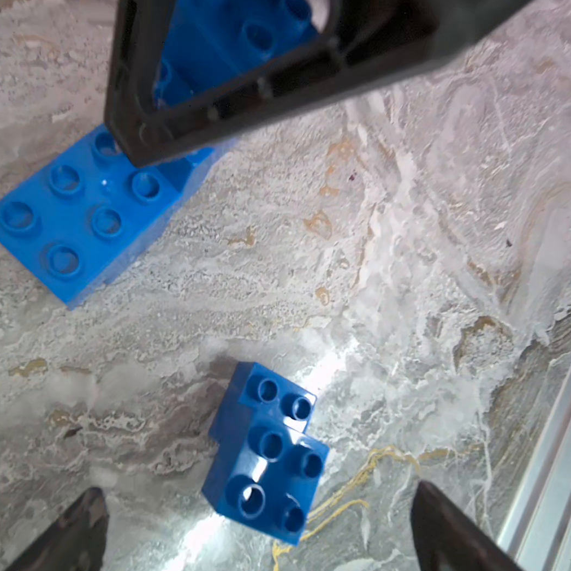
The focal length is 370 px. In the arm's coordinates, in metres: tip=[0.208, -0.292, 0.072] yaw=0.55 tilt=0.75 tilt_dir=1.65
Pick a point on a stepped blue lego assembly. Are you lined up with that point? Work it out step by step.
Stepped blue lego assembly: pixel (267, 468)
Where the gripper would land if it went straight down: (231, 474)
Gap right in the picture ~ 0.012 m
Gap up in the picture ~ 0.001 m
Picture right, in the arm's axes = (cos(yaw), sin(yaw)) = (cos(0.55), sin(0.55)) = (0.853, 0.523)
Picture up, in the arm's axes = (-sin(yaw), cos(yaw)) = (-0.523, 0.853)
Move = gap right * picture right + gap up * picture up = 0.012 * (0.853, 0.523) + 0.001 * (-0.523, 0.853) = (0.010, 0.007) m
Target = tip + move = (0.208, -0.292) + (0.010, 0.007) = (0.218, -0.285) m
Length of the move = sqrt(0.010**2 + 0.007**2) = 0.012 m
Lined up (within 0.02 m)? 0.012 < 0.02, so yes
